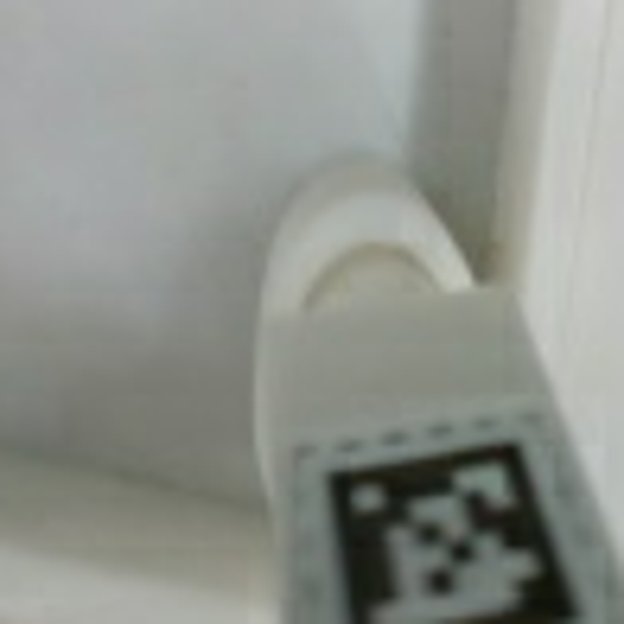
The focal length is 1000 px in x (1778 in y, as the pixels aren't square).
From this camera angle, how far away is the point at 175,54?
0.157 m

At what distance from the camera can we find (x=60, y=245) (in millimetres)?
159

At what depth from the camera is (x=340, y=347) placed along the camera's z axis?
0.099 metres

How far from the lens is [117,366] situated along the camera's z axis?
0.528 feet

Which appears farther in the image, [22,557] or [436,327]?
[22,557]

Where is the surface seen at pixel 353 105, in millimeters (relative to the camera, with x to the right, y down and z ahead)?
(6, -18, 158)

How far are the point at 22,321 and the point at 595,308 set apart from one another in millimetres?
86

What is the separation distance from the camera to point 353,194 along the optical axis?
139 mm

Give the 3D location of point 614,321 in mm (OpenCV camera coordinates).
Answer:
(43, 1, 138)

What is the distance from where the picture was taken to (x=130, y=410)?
0.529 feet

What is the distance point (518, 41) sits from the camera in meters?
0.153

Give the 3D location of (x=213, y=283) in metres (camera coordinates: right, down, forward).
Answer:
(-0.015, -0.002, 0.160)

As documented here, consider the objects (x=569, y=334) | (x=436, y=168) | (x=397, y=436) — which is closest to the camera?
(x=397, y=436)

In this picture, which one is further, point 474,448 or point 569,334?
point 569,334

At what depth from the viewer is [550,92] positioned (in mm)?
136

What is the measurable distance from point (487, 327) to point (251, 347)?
0.219ft

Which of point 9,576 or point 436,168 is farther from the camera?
point 436,168

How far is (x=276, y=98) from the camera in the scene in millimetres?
158

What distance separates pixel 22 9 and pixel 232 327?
0.128 ft

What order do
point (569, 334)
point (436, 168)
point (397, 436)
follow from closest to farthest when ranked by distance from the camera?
point (397, 436) → point (569, 334) → point (436, 168)

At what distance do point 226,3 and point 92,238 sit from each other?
2.8cm

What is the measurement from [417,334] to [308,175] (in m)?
0.062

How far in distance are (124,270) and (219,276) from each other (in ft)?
0.046
